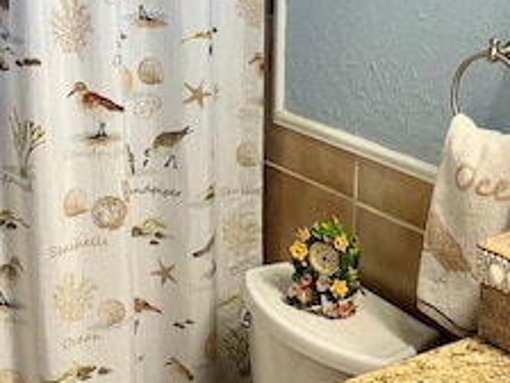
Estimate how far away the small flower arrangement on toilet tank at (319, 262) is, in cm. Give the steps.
Edges: (332, 217), (332, 319)
Real size: about 17.4 cm
Apparent size = 319 - 217 = 102 px
Focal length: about 1000 px
Distance = focal length * real size / apparent size = 1000 * 17.4 / 102 = 170.6 cm
